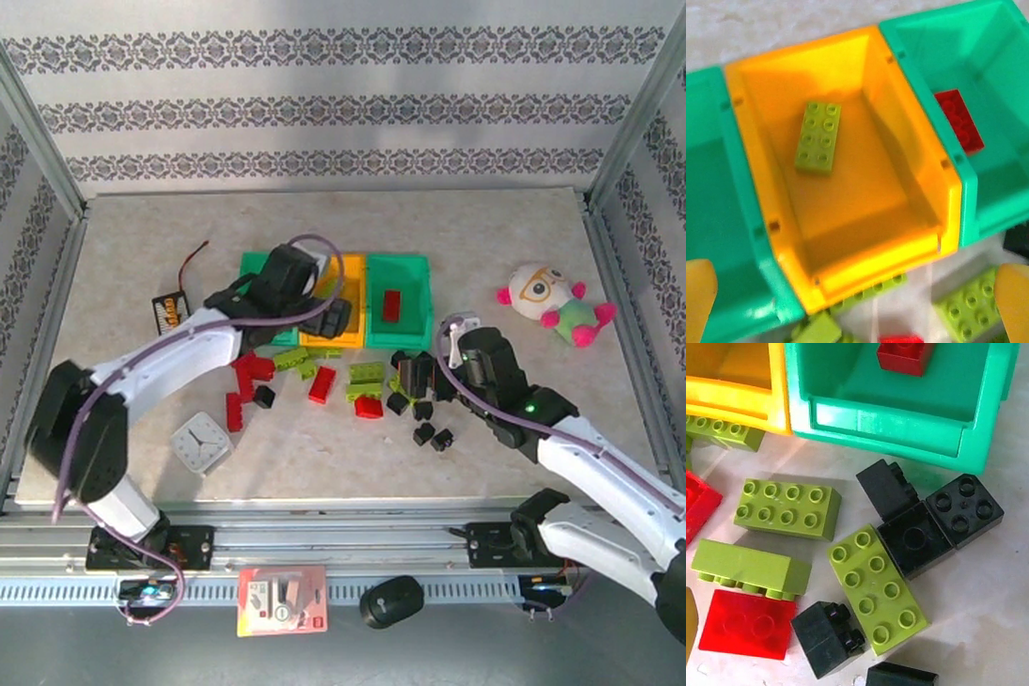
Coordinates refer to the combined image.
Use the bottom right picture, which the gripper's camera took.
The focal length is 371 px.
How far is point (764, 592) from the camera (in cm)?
22.1
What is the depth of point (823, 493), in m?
0.227
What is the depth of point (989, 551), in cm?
21.2
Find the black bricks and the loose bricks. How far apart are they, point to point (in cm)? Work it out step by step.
Black bricks: pixel (913, 540), depth ~ 20.4 cm
Loose bricks: pixel (789, 509), depth ~ 23.3 cm
Gap in the image plane ~ 7.5 cm
Depth gap = 23.3 - 20.4 = 2.9 cm
Distance = sqrt(gap in the image plane**2 + depth gap**2) = sqrt(7.5**2 + 2.9**2) = 8.0 cm
